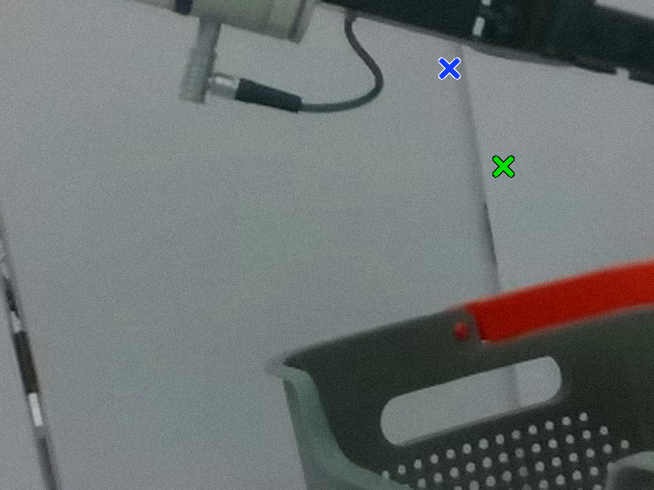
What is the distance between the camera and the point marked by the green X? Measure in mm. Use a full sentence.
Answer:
The point marked by the green X is at a depth of 849mm.
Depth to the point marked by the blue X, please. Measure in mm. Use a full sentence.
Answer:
In camera coordinates, the point marked by the blue X has a depth of 864mm.
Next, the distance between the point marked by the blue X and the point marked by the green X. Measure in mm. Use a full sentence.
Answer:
The estimated distance from the point marked by the green X to the point marked by the blue X is 83mm.
